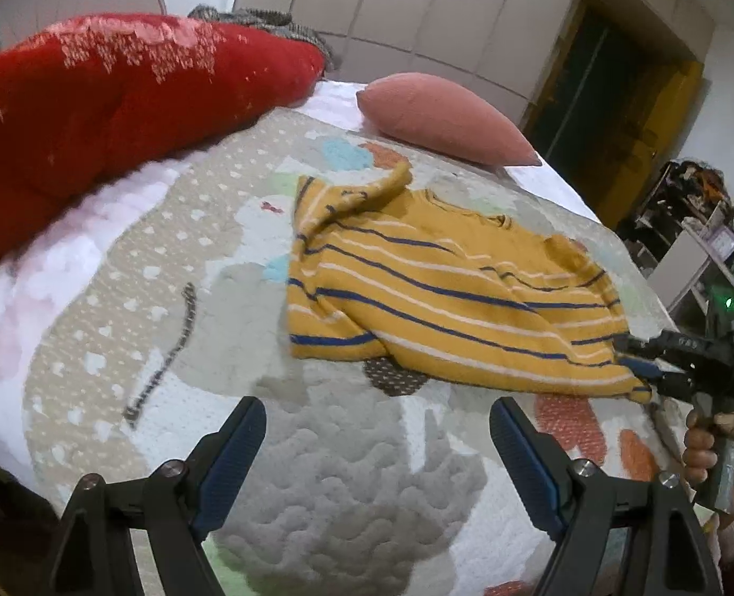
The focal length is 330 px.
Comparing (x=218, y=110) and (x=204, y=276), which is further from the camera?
(x=218, y=110)

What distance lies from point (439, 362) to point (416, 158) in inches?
17.60

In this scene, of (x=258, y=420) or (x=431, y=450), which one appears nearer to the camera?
(x=258, y=420)

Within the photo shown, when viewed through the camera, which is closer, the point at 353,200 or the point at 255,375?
the point at 255,375

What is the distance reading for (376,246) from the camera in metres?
0.267

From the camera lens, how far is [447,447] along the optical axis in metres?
0.188

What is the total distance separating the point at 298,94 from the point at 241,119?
0.985 feet

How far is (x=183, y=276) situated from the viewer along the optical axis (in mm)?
233

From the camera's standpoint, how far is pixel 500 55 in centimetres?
156.8

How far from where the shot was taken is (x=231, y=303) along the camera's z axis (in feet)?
0.751

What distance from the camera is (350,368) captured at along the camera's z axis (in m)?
0.217

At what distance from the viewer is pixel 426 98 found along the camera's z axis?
0.569 meters

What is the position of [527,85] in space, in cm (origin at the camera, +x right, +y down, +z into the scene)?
(106.8, -145.9, 168.1)

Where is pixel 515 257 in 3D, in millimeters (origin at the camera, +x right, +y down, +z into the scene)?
(166, -46, 337)

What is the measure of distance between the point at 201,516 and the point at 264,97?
2.008ft

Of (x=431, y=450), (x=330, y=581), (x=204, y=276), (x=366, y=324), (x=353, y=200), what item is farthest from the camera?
(x=353, y=200)

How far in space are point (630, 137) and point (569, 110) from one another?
69.7 centimetres

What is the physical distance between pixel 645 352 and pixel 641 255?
7.749 ft

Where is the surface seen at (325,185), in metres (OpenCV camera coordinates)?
(-0.047, -0.125, 0.347)

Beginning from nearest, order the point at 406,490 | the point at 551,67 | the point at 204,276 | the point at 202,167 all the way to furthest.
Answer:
the point at 406,490 < the point at 204,276 < the point at 202,167 < the point at 551,67

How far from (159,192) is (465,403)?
0.380m

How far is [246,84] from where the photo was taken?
1.369ft

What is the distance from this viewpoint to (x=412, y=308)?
9.15 inches
